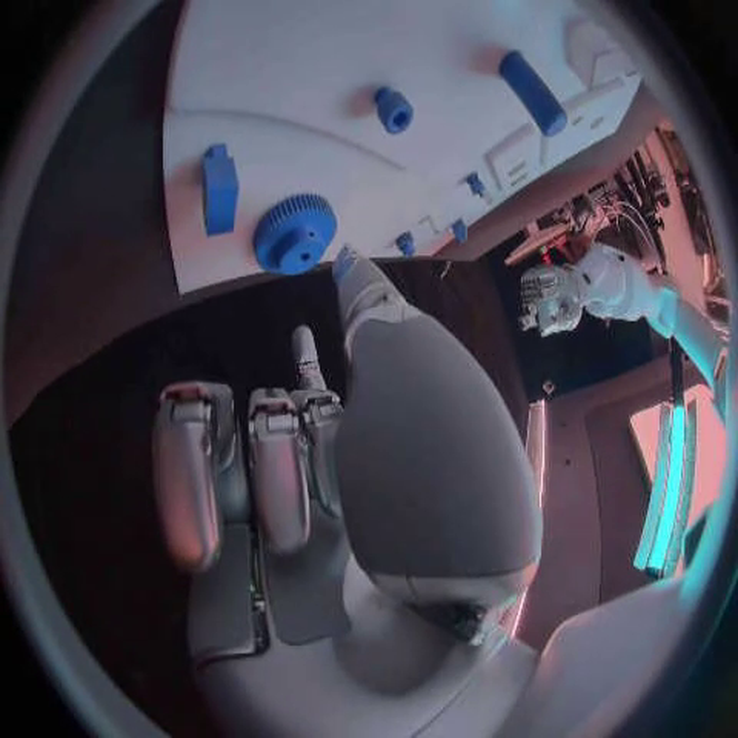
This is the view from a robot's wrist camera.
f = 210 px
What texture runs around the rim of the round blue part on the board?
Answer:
Evenly spaced ridges or teeth
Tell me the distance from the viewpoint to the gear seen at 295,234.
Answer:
About 11.6 cm from the camera.
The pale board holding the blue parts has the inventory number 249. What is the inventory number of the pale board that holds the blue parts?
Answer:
249
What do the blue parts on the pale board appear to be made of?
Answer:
Plastic
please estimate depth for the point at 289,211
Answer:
Approximately 10.4 cm.
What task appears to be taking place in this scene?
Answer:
A robotic hand appears to be handling or assembling blue parts on a pale board.
